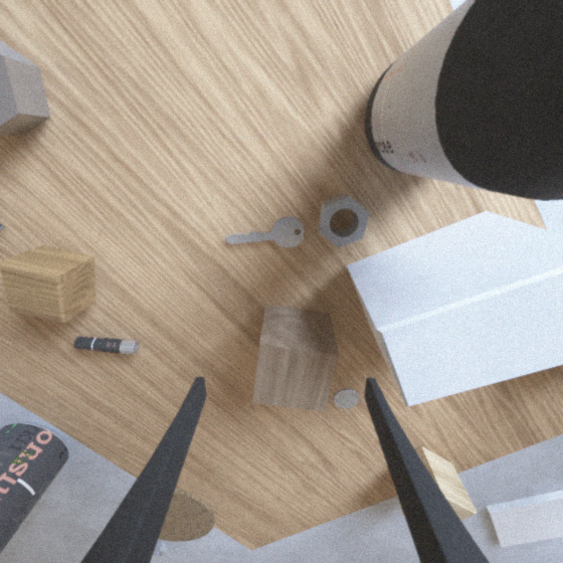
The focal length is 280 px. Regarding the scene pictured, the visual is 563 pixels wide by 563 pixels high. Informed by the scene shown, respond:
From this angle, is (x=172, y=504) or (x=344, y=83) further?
(x=172, y=504)

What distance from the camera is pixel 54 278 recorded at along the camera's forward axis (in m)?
0.159

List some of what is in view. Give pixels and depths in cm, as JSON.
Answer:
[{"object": "battery", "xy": [107, 345], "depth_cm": 20.9}, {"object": "nut", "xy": [349, 232], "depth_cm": 16.8}, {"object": "coin", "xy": [346, 398], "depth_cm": 23.4}, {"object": "cube", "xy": [296, 359], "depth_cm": 16.3}, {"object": "key", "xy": [277, 233], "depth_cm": 17.5}, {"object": "bottle", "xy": [478, 101], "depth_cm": 6.3}]

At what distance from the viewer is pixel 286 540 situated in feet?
1.114

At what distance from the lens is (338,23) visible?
13.4cm

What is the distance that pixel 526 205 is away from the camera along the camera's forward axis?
166mm

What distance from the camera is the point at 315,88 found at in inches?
5.72

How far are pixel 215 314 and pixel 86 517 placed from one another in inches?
13.23

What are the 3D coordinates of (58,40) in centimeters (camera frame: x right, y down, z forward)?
(-11.1, -12.0, 14.0)

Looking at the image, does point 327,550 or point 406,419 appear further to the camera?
point 327,550

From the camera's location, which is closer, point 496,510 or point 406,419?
point 406,419

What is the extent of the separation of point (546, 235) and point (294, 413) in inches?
8.33

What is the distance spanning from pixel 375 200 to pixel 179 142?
118 millimetres

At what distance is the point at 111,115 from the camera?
0.153m

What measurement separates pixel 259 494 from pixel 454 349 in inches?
11.17

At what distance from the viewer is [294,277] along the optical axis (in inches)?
7.52

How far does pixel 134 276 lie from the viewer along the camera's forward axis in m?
0.195

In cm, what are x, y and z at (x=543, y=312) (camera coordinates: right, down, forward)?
(10.4, 1.2, 11.2)
